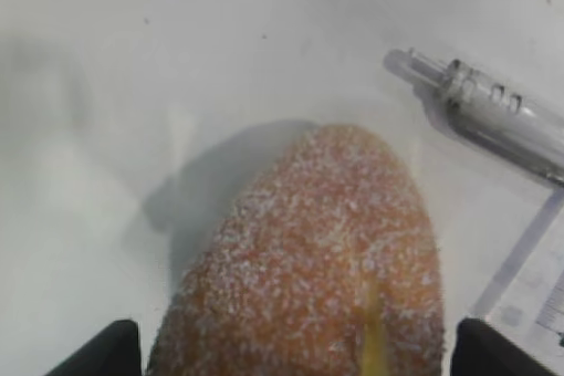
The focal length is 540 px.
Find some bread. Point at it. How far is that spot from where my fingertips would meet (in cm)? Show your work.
Where the fingertips would meet: at (296, 358), depth ≈ 12.0 cm
Bread: at (302, 323), depth ≈ 9.7 cm
Forward = object depth - fingertip depth = 9.7 - 12.0 = -2.3 cm
Right of the fingertips ≈ 0.1 cm
Down from the fingertips ≈ -1.2 cm
Total distance = sqrt(forward^2 + right^2 + down^2) = sqrt((-2.3)^2 + 0.1^2 + (-1.2)^2) = 2.6 cm
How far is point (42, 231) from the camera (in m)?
0.16
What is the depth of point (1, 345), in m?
0.17
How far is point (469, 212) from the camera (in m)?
0.15
